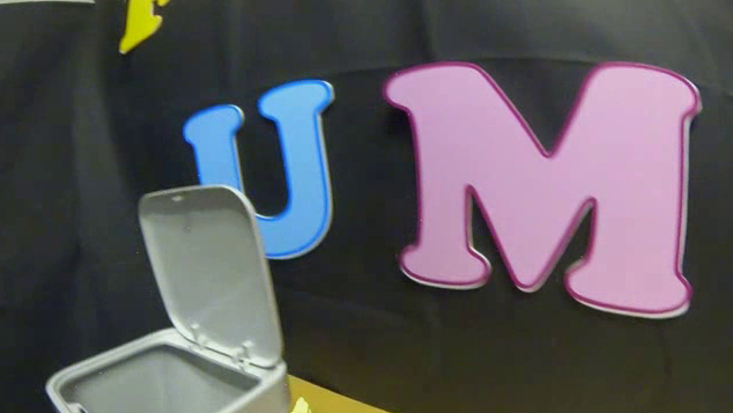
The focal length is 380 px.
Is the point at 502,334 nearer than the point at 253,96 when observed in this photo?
Yes

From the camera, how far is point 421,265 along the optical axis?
0.482 metres

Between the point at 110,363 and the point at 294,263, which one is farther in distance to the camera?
the point at 294,263

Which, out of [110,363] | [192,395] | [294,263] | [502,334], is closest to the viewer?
[110,363]

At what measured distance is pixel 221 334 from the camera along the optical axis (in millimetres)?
338

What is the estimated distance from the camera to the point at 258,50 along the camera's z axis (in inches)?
21.76

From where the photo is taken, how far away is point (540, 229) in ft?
1.293

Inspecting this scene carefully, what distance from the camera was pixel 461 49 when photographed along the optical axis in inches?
16.14

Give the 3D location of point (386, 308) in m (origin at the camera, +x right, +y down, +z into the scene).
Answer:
(0.032, 0.169, 0.528)

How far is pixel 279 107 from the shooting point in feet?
1.792

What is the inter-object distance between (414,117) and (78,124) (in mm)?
672

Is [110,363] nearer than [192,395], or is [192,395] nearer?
[110,363]

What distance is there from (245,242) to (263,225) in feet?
1.090

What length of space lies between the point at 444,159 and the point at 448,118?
5.6cm

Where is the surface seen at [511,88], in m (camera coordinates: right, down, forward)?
(0.167, -0.162, 0.388)

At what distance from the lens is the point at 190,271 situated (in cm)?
33.6

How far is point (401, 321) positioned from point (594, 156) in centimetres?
36.9

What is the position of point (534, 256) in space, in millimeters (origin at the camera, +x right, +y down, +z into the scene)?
(198, 55, 401)

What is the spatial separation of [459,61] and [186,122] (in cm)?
51.0

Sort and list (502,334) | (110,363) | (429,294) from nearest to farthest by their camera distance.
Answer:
(110,363) < (502,334) < (429,294)

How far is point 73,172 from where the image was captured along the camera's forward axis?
1.882ft

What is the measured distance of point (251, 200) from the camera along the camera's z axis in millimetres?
613

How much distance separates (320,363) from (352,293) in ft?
0.693
